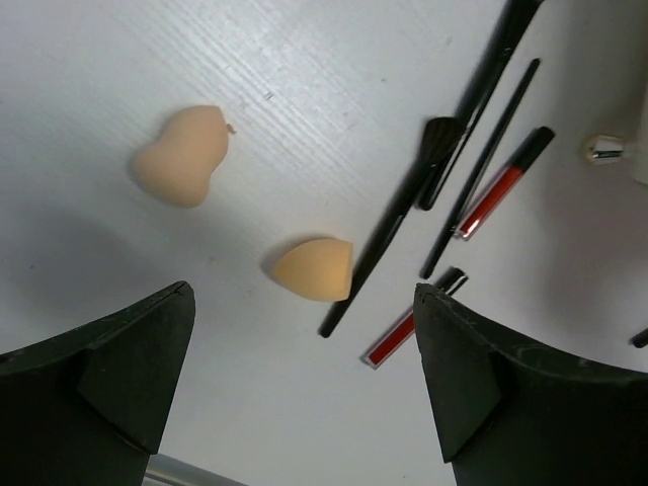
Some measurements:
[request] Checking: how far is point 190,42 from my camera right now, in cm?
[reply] ~20.9 cm
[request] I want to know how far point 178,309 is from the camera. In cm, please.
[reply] ~13.3 cm
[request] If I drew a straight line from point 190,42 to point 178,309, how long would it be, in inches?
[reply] ~6.0 in
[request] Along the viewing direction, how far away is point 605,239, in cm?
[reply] ~37.1 cm
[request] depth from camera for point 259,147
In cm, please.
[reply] ~23.8 cm
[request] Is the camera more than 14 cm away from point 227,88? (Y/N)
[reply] Y
